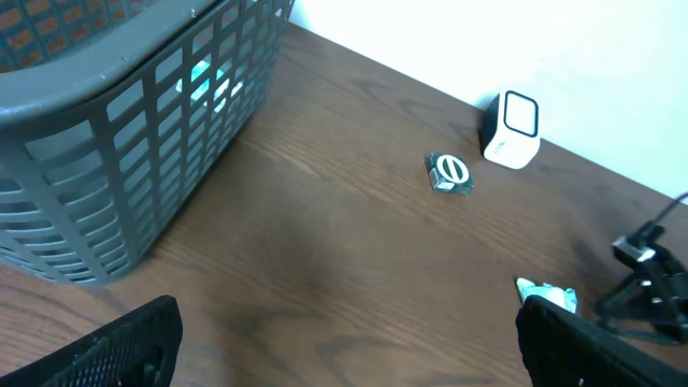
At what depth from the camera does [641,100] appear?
25.24 inches

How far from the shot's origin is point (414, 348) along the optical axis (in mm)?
396

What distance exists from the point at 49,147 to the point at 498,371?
1.540 ft

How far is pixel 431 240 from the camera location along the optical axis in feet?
1.61

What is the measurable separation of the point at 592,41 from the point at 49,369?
2.519ft

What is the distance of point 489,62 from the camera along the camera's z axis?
25.96 inches

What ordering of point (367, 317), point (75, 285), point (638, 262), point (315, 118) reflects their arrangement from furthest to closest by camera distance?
point (315, 118) > point (638, 262) > point (367, 317) > point (75, 285)

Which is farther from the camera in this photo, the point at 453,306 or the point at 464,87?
the point at 464,87

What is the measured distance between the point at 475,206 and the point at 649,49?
40.1 cm

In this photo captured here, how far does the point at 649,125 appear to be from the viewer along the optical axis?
2.197 ft

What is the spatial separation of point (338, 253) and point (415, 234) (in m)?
0.12

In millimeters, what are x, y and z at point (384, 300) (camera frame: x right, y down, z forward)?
(43, 128, 418)

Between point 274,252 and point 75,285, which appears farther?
point 274,252

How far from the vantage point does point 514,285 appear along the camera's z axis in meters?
0.49

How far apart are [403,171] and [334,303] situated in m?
0.25

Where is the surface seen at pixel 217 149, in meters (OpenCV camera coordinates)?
(-0.149, -0.050, 0.399)

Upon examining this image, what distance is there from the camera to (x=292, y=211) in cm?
44.7

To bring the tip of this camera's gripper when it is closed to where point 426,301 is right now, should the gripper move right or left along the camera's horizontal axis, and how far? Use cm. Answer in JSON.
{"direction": "right", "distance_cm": 9.9}

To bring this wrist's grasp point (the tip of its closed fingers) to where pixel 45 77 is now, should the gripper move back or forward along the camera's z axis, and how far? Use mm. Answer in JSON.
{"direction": "forward", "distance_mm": 38}

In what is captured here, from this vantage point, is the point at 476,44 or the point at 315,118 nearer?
the point at 315,118

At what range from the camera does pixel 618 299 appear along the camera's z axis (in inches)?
16.64

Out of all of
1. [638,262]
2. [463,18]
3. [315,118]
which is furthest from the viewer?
[463,18]

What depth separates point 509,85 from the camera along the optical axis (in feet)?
2.23

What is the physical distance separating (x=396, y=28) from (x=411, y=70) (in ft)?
0.29

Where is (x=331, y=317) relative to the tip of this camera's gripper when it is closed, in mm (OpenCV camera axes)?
(-17, 103, 291)

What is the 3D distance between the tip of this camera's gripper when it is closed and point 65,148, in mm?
167

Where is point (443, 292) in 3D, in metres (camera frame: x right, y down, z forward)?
(0.123, 0.128, 0.450)
